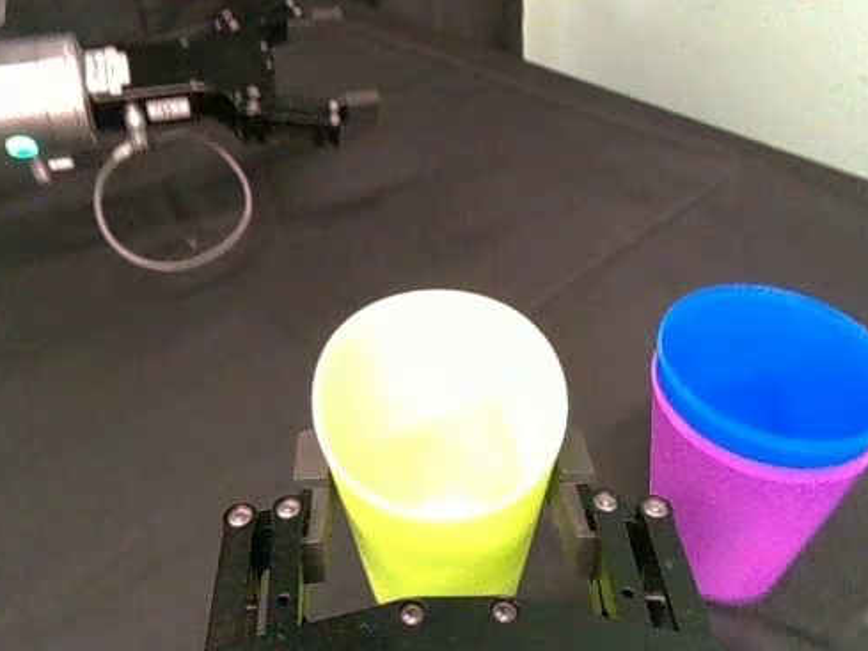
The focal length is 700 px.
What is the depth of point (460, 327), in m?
0.180
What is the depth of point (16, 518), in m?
0.280
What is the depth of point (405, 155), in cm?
51.3
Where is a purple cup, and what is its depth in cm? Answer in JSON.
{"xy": [735, 508], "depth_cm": 19.7}
